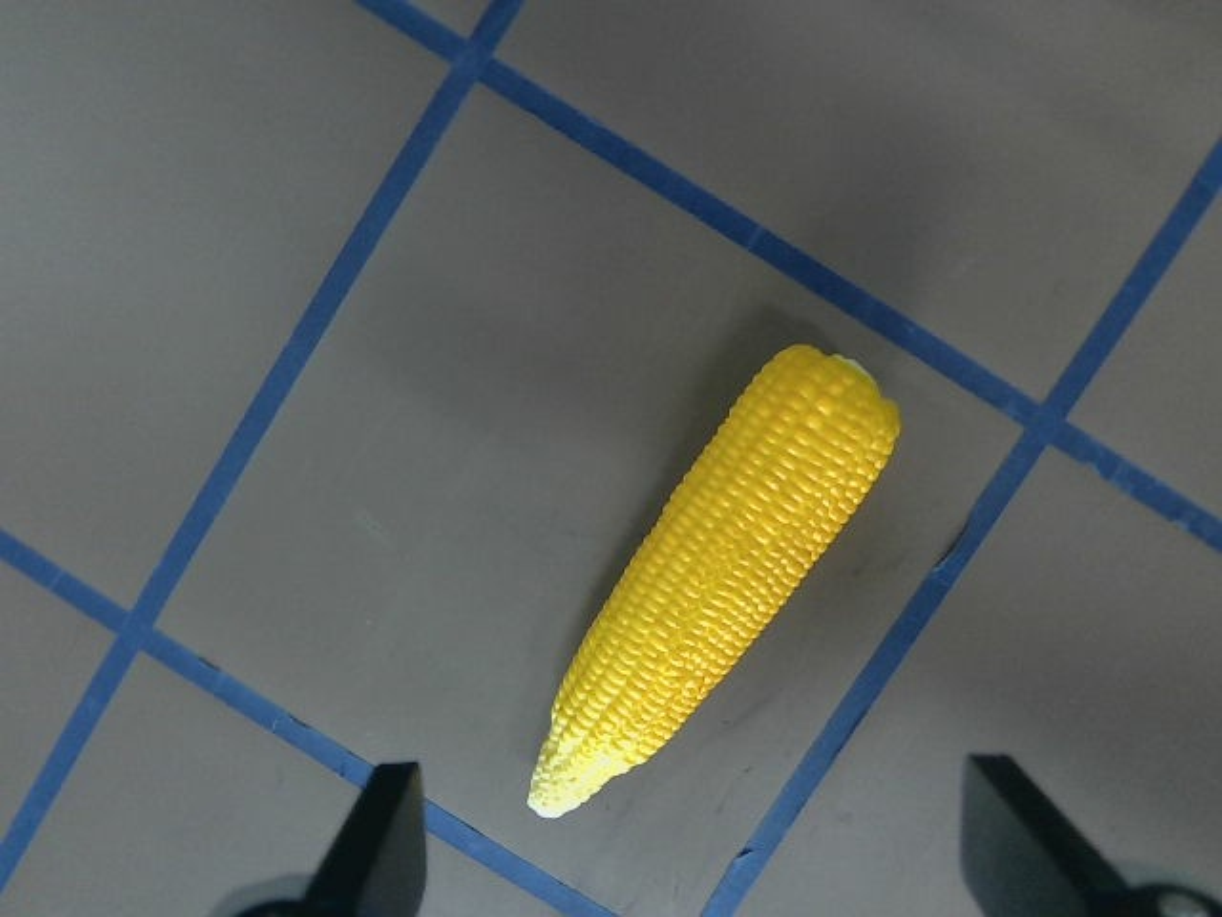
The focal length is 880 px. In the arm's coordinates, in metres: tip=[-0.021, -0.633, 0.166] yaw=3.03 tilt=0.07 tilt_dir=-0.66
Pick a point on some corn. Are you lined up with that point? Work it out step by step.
Corn: at (799, 449)
Where the gripper would land: (678, 621)
Error right in the picture ≈ 0.036 m
Error up in the picture ≈ 0.053 m
Picture right, in the arm's axes = (cos(yaw), sin(yaw)) = (cos(3.03), sin(3.03)) = (-0.994, 0.111)
Picture up, in the arm's axes = (-sin(yaw), cos(yaw)) = (-0.111, -0.994)
Move = error right × picture right + error up × picture up = 0.036 × (-0.994, 0.111) + 0.053 × (-0.111, -0.994) = (-0.042, -0.049) m
New position = tip + move = (-0.021, -0.633) + (-0.042, -0.049) = (-0.063, -0.682) m
Length of the move = √((-0.042)² + (-0.049)²) = 0.065 m
Lined up (within 0.02 m)? 0.065 ≥ 0.02, so no
